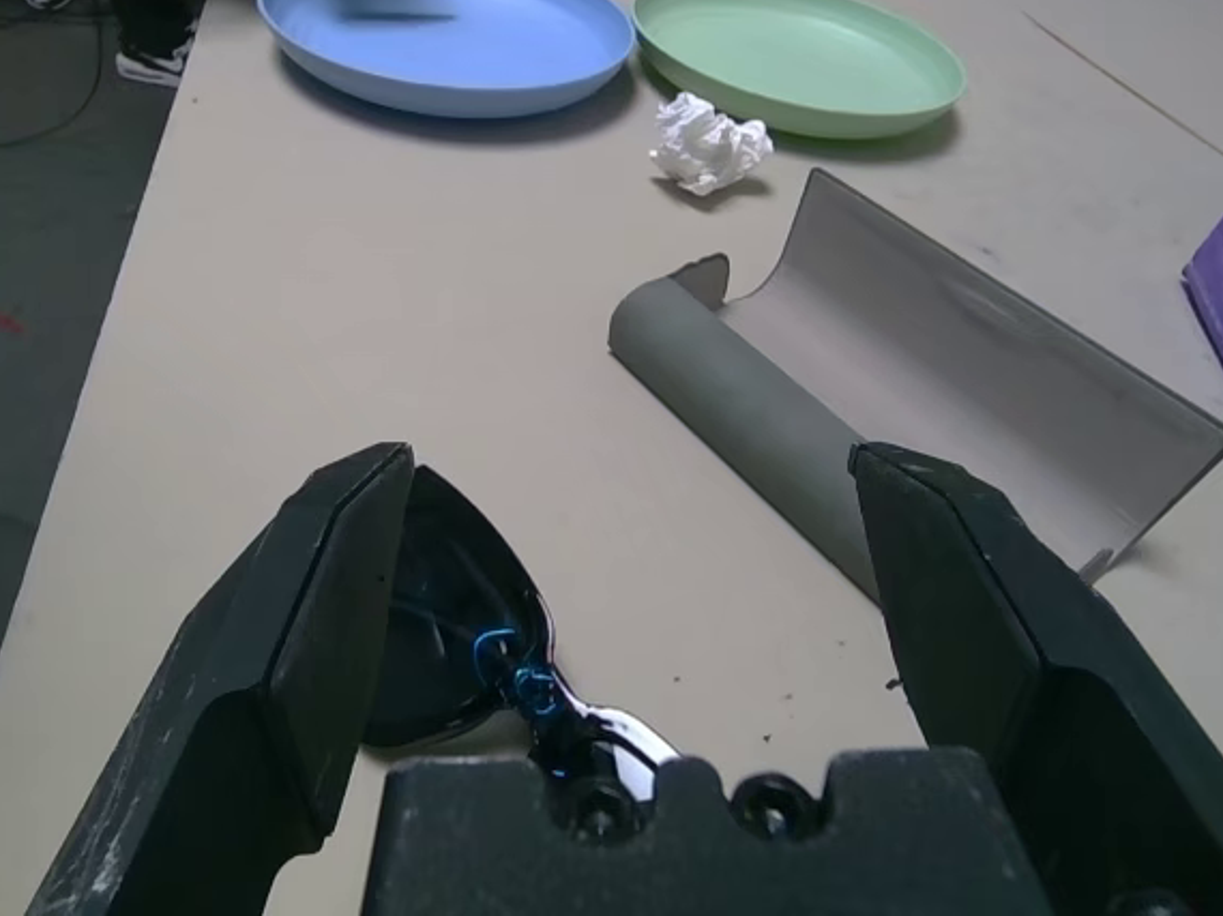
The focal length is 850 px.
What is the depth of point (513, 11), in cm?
48.7
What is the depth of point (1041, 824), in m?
0.080
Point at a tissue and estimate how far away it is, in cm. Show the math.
Pixel: (706, 153)
Edge pixels: (659, 130), (752, 168)
Apparent span = sqrt((752 - 659)^2 + (168 - 130)^2) = 100 px
True span ≈ 4.6 cm
Distance = focal length * true span / apparent span = 850 * 4.6 / 100 = 39.1 cm
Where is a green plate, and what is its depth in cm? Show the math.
Pixel: (792, 56)
Edge pixels: (633, 15), (955, 100)
Apparent span = sqrt((955 - 633)^2 + (100 - 15)^2) = 333 px
True span ≈ 18.0 cm
Distance = focal length * true span / apparent span = 850 * 18.0 / 333 = 45.9 cm
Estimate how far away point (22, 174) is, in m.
1.592
